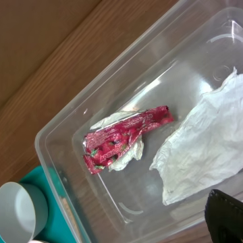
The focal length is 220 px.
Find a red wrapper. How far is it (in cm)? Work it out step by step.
Position in the image: (123, 134)
Endpoints: (84, 159), (164, 105)
Size in pixels = √((164 − 84)² + (159 − 105)²) = 97 px
Real size ≈ 13.5 cm
Depth = focal length × real size ÷ size in pixels = 220 × 13.5 ÷ 97 = 30.6 cm
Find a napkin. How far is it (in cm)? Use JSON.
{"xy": [224, 134], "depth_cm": 26.7}
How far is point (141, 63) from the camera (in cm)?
30.4
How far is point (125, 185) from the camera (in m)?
0.34
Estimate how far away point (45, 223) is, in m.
0.42
